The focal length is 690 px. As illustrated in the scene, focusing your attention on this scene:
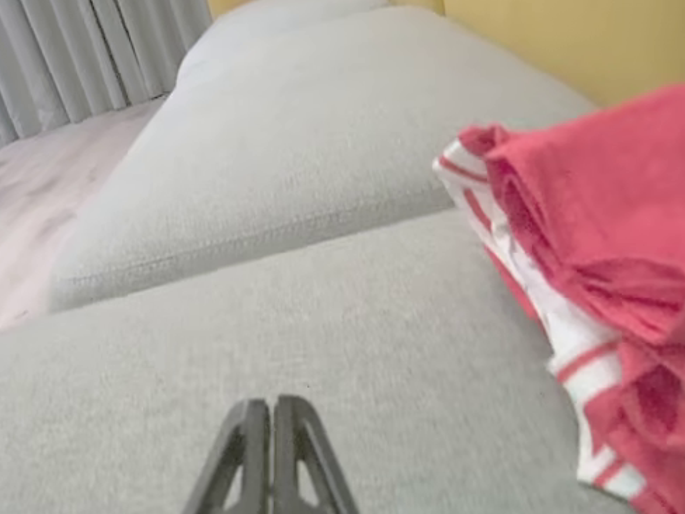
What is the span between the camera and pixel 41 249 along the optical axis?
1.84m

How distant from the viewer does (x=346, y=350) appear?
0.29 metres

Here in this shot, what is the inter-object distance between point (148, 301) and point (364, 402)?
0.663 ft

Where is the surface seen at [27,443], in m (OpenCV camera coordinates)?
(-0.136, 0.079, 0.279)

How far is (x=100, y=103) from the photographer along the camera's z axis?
11.956 ft

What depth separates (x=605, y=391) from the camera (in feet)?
0.65

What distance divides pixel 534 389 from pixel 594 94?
58.1 cm

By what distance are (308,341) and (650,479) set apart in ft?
0.52

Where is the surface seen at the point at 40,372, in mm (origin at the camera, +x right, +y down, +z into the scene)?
(-158, 59, 342)

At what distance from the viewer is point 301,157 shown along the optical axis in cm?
66.8

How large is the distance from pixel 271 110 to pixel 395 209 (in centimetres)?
29.7

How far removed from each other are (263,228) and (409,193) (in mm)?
125

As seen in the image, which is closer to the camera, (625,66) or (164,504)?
(164,504)

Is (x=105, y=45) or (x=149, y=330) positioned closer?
(x=149, y=330)

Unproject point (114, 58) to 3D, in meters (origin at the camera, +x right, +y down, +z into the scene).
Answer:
(-1.161, -1.003, 3.580)

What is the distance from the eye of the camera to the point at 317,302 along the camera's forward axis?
0.34m

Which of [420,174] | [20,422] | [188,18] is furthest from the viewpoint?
[188,18]

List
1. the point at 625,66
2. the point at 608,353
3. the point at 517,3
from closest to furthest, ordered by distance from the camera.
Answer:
1. the point at 608,353
2. the point at 625,66
3. the point at 517,3

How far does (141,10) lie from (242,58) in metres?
2.51

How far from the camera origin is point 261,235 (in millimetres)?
598

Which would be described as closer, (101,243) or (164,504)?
(164,504)

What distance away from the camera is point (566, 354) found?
212 millimetres

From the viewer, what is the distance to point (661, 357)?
174mm
